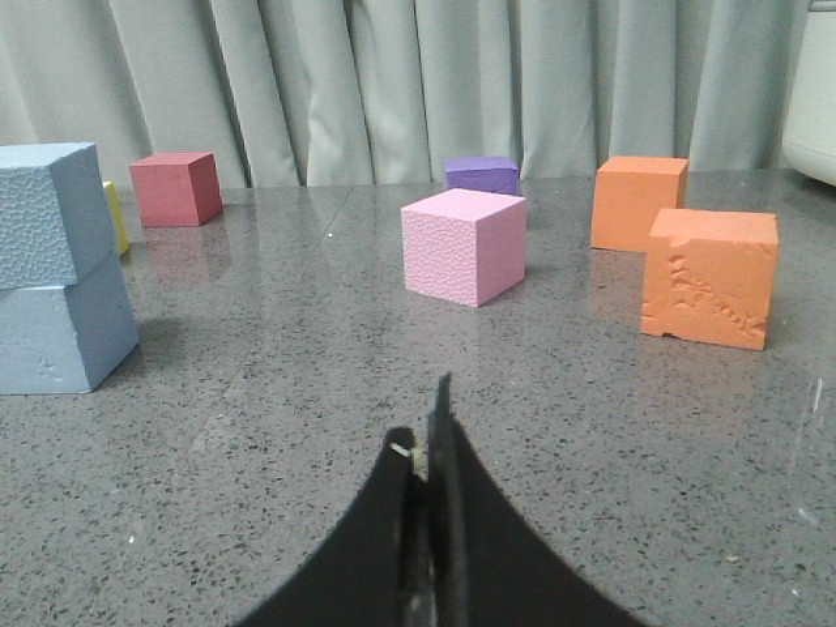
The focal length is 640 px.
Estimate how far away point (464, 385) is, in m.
0.327
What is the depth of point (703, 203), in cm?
61.5
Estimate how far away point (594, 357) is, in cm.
34.7
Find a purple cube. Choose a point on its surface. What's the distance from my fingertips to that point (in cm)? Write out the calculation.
Where the fingertips would meet: at (430, 474), depth ~ 11.7 cm
Purple cube: at (494, 175), depth ~ 53.2 cm
Ahead = object depth - fingertip depth = 53.2 - 11.7 = 41.5 cm
Right of the fingertips ~ 6.3 cm
Down from the fingertips ~ -13.3 cm
Straight-line distance = sqrt(ahead**2 + right**2 + down**2) = sqrt(41.5**2 + 6.3**2 + (-13.3)**2) = 44.0 cm
